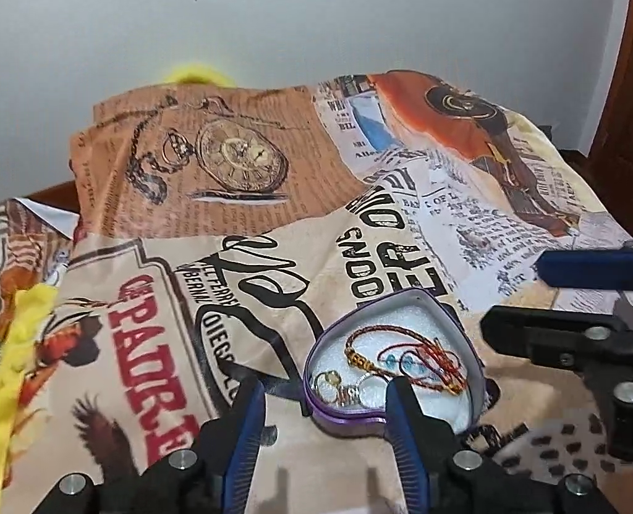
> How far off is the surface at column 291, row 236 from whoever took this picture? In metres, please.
Around 0.384 m
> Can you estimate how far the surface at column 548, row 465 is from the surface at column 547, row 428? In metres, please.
Around 0.022 m
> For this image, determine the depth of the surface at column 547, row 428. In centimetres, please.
Around 16.1 cm
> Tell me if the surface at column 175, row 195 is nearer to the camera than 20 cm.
No
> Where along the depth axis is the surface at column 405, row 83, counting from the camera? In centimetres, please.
Around 68.6 cm
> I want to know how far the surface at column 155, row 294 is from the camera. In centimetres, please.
Around 25.6 cm
